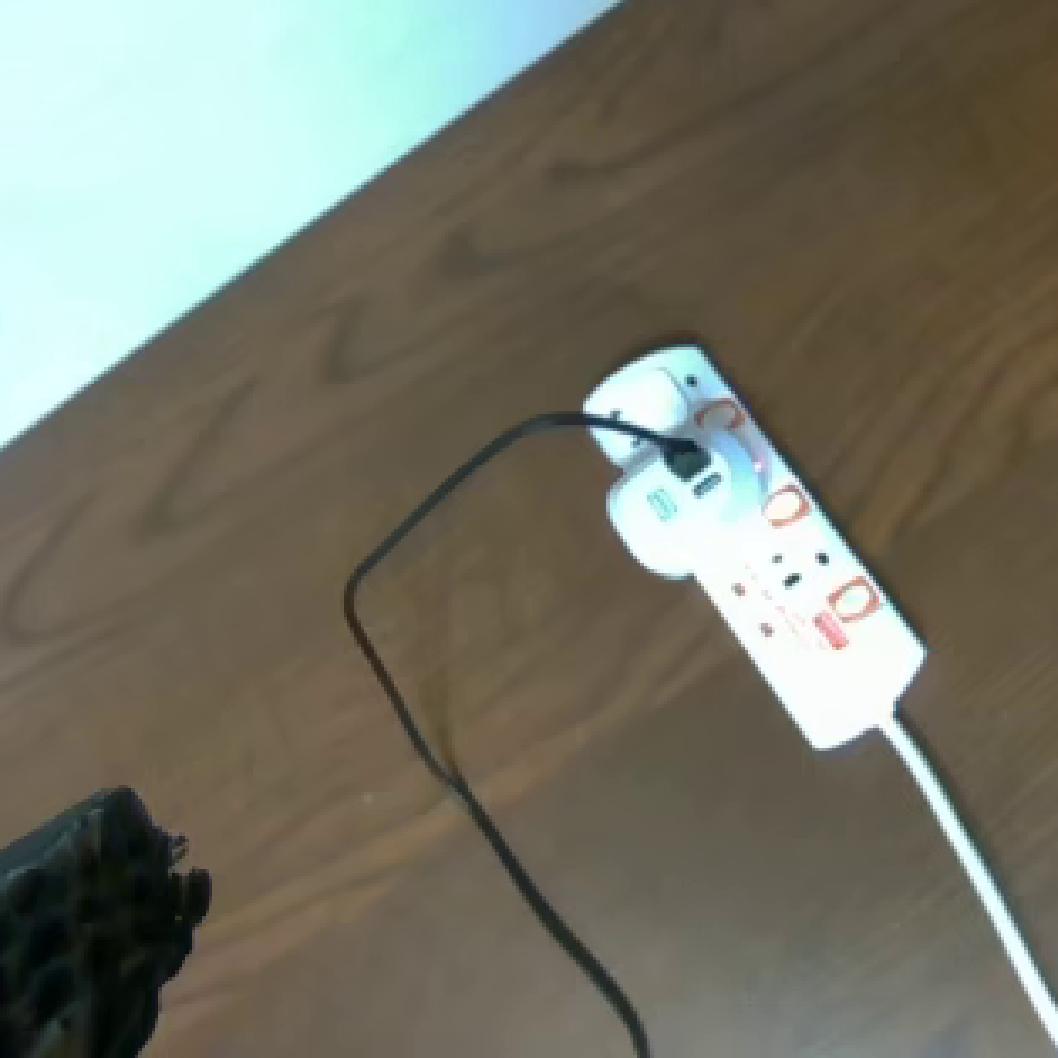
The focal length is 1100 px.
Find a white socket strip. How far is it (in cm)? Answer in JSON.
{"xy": [793, 587], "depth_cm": 49.8}
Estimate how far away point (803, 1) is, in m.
0.616
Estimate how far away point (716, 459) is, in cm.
48.7
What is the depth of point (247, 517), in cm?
60.5
